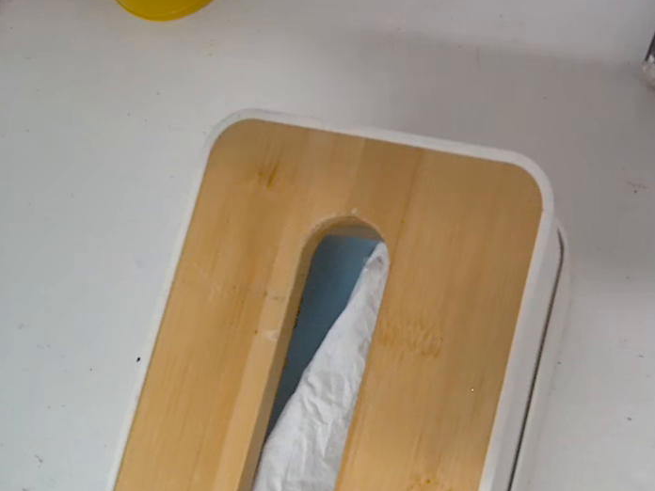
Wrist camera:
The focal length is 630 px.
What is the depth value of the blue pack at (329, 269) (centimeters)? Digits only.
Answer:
21.3
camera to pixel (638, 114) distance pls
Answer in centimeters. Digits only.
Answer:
27.9
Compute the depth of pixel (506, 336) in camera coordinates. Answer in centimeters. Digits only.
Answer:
17.3
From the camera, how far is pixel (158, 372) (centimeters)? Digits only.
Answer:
21.5
